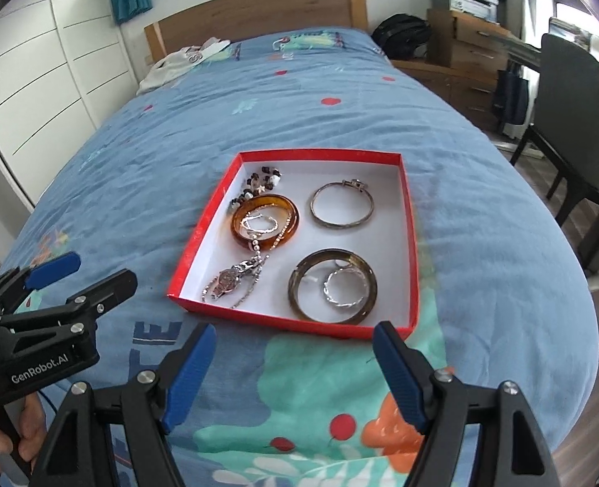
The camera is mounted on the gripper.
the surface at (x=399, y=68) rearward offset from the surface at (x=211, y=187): 0.86 metres
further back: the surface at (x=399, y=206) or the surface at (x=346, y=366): the surface at (x=399, y=206)
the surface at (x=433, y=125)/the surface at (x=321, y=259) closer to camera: the surface at (x=321, y=259)
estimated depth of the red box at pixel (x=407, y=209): 0.22 metres
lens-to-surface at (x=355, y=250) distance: 0.24 metres
